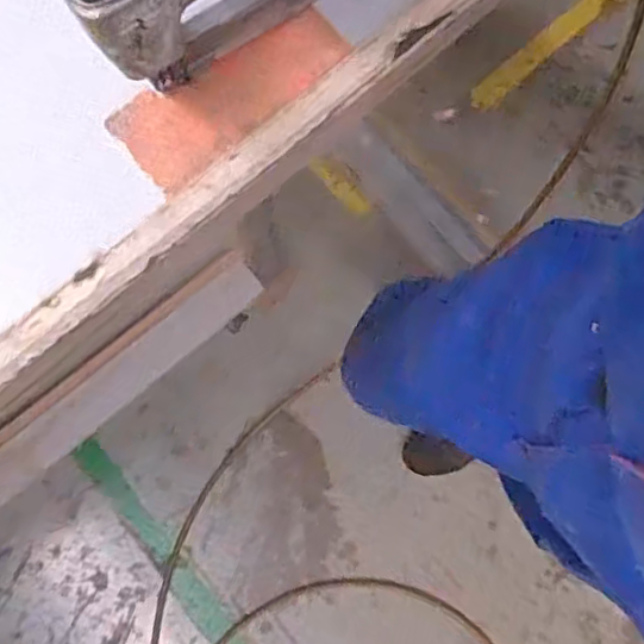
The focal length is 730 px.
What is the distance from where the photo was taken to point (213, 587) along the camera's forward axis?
1.319 meters

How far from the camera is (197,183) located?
49.0cm

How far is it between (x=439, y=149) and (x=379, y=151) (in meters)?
0.123

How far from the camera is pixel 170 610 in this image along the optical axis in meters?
1.315

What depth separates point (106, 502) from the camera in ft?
4.338

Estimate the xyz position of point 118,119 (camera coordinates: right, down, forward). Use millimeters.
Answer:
(-143, -142, 491)

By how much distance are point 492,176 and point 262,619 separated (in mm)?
909

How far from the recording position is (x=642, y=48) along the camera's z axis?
1.465 metres

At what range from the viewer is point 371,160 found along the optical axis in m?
1.379

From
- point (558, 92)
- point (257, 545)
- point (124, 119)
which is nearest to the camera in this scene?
point (124, 119)

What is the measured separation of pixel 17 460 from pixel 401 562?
679mm

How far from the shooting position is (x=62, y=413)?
1.030 m

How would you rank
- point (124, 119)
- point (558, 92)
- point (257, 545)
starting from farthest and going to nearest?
point (558, 92), point (257, 545), point (124, 119)

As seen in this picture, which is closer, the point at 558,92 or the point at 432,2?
the point at 432,2

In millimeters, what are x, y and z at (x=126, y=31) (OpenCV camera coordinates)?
(-104, -155, 368)

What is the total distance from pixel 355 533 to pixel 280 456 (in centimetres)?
18.7

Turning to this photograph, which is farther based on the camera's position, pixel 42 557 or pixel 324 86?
pixel 42 557

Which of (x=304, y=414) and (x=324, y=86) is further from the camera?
(x=304, y=414)

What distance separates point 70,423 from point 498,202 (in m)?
0.875

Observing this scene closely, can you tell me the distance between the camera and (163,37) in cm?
39.1

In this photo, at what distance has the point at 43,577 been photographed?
1.328 m

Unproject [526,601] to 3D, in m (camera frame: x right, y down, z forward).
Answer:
(0.351, 0.473, 1.331)

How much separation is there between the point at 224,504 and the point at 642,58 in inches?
47.69
